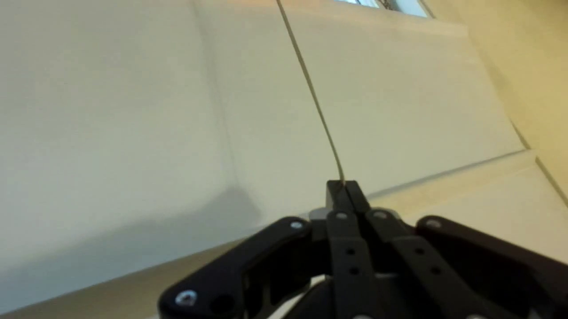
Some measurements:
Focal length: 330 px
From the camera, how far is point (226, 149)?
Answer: 23.4 cm
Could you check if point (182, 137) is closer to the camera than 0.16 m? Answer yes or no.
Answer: no
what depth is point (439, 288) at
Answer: 8.1 cm
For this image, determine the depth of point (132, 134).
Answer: 20.7 cm
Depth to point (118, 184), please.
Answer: 19.3 cm
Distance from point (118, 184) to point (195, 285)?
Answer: 12.8 cm
